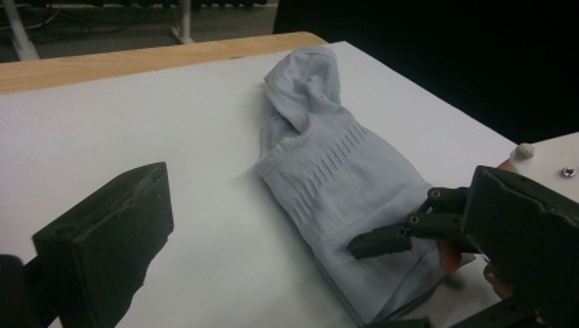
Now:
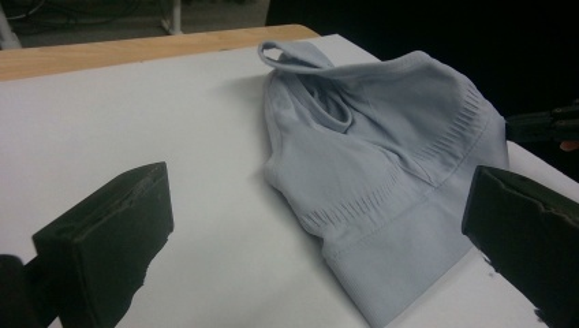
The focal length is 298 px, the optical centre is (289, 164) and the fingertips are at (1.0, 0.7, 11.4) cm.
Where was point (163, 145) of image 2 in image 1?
[171, 150]
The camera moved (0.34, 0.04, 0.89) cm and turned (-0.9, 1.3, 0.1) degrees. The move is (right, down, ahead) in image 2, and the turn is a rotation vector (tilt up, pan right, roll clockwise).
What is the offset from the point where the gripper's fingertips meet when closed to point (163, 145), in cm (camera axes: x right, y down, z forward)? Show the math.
Match in image 1: (171, 150)
Lens distortion: small
Corrected for the turn = (171, 150) rotated by (0.9, -1.3, -0.1) degrees = (163, 145)
Parallax in x = 163 - 163 = 0 px, too small to triangulate
Depth by eye ≈ 27.3 cm
Right of the camera ≈ -11.7 cm
Down from the camera ≈ -1.7 cm
From the fingertips = (right, down, depth) - fingertips = (-11.7, -1.7, 27.3) - (1.0, 0.7, 11.4) = (-12.7, -2.4, 15.9) cm
Is that point where the fingertips would close? no
